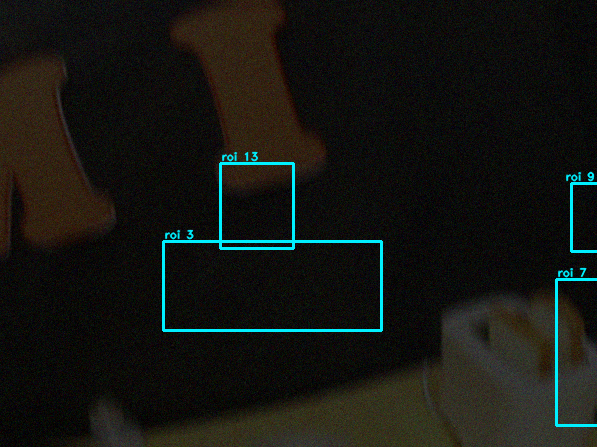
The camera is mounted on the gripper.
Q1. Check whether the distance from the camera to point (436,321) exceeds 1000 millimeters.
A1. no

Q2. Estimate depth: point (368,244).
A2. 701 millimeters

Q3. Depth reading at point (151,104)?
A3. 616 millimeters

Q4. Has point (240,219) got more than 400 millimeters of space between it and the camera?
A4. yes

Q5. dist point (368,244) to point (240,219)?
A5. 193 millimeters

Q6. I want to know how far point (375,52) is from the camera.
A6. 653 millimeters

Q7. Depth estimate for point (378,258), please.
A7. 707 millimeters

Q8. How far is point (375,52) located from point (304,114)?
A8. 157 millimeters

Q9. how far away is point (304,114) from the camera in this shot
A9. 653 millimeters

